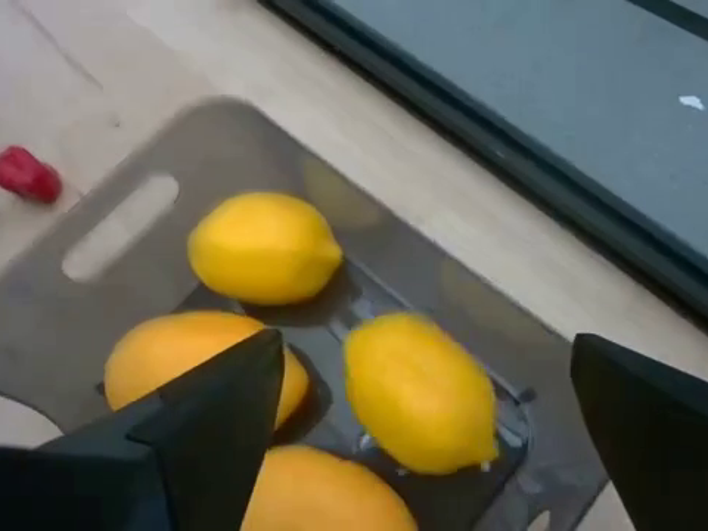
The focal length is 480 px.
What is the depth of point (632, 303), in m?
0.220
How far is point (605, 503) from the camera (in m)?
0.193
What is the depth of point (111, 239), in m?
0.258
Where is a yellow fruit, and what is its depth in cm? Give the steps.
Location: (421, 391)
Edge pixels: (417, 316), (424, 473)
Apparent size = sqrt((424 - 417)^2 + (473 - 316)^2) = 157 px
Actual size: about 5.9 cm
Distance = focal length * actual size / apparent size = 480 * 5.9 / 157 = 18.0 cm
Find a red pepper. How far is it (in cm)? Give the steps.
Location: (18, 170)
Edge pixels: (14, 192), (36, 159)
Apparent size = sqrt((36 - 14)^2 + (192 - 159)^2) = 40 px
Actual size: about 2.2 cm
Distance = focal length * actual size / apparent size = 480 * 2.2 / 40 = 26.4 cm
